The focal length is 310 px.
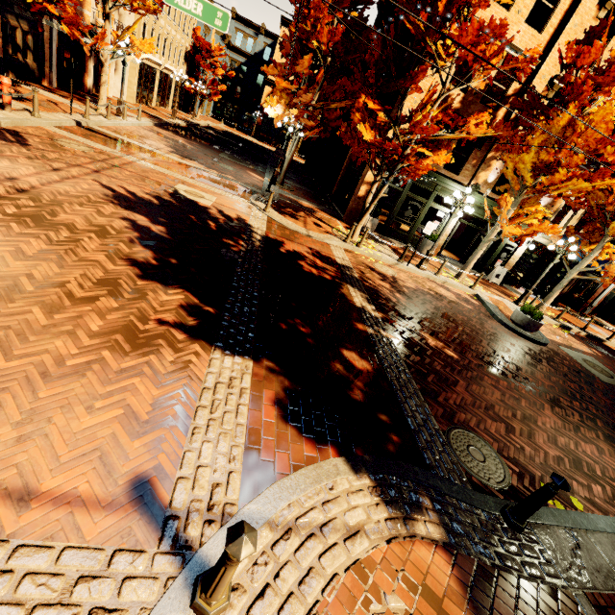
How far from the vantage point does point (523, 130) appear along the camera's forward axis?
12.3 metres

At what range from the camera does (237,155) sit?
23906 millimetres

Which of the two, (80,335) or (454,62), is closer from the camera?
(80,335)

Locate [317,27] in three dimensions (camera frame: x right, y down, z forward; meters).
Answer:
(0.47, -12.98, 14.25)

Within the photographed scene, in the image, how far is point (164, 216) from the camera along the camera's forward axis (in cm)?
798

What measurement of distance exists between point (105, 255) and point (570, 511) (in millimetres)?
8240

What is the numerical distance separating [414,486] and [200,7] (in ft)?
39.3

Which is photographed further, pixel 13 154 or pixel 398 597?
pixel 13 154

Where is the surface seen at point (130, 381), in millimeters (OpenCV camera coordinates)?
(-2022, 850, 3508)

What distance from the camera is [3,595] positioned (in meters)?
1.90

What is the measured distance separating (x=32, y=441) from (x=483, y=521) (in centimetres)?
473

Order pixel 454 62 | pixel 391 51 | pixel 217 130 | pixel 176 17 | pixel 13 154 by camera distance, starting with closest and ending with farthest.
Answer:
1. pixel 13 154
2. pixel 454 62
3. pixel 391 51
4. pixel 176 17
5. pixel 217 130

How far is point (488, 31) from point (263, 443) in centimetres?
1184

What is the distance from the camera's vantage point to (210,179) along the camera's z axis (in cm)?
1351

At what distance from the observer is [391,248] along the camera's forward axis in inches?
605

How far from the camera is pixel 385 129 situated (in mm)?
13000

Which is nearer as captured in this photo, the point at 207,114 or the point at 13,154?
the point at 13,154

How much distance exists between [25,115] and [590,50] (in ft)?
62.4

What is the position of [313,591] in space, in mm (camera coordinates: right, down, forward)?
(51, 2300, 2490)

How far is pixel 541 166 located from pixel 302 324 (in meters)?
12.0

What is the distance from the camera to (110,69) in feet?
73.4

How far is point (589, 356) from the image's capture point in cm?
1281

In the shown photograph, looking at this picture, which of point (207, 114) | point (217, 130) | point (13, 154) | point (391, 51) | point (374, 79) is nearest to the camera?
point (13, 154)
